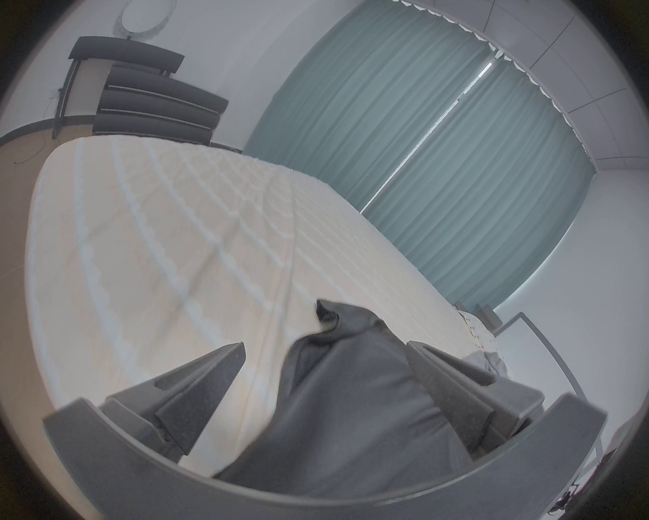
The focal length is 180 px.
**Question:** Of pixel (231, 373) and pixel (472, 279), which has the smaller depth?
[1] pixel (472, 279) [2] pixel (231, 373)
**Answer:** [2] pixel (231, 373)

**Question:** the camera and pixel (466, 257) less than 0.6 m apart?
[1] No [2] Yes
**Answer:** [1] No

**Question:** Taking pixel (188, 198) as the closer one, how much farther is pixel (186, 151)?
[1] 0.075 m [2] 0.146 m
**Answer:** [1] 0.075 m

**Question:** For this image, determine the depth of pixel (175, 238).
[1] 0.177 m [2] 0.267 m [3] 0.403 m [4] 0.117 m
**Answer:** [1] 0.177 m

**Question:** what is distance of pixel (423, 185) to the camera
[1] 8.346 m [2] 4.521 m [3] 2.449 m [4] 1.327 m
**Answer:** [4] 1.327 m

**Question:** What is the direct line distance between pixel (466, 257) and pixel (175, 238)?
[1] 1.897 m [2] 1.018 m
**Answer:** [1] 1.897 m

